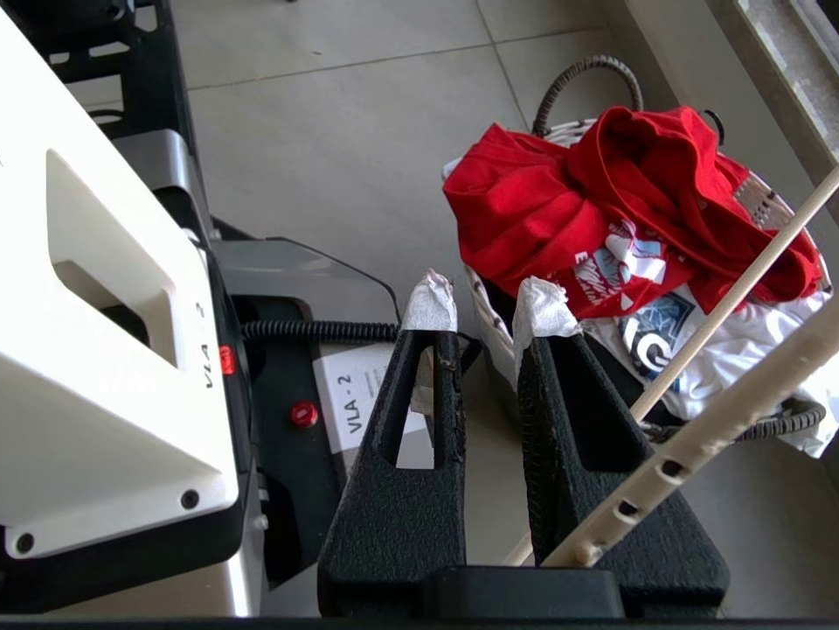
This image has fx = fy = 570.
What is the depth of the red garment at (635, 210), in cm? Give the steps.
Physical size ≈ 26.9 cm
Edges: (457, 219), (740, 205)
Size in pixels = √((740 − 457)² + (219 − 205)²) = 283 px
Depth = focal length × physical size / size in pixels = 570 × 26.9 / 283 = 54.2 cm
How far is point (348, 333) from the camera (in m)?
0.619
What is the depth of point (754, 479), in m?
0.833
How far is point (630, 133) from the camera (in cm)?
55.7
